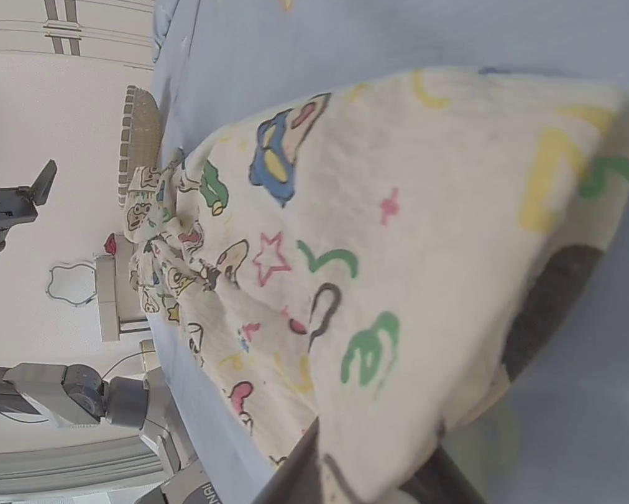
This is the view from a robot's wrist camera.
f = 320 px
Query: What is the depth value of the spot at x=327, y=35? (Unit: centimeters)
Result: About 12.8 centimeters
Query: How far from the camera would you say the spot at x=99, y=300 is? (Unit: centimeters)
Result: About 285.6 centimeters
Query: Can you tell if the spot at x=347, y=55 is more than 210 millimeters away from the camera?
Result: No
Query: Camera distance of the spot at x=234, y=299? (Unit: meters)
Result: About 0.165 meters
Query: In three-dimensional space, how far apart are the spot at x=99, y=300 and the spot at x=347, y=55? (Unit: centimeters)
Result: About 350.0 centimeters
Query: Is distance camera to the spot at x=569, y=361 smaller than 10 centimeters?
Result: Yes
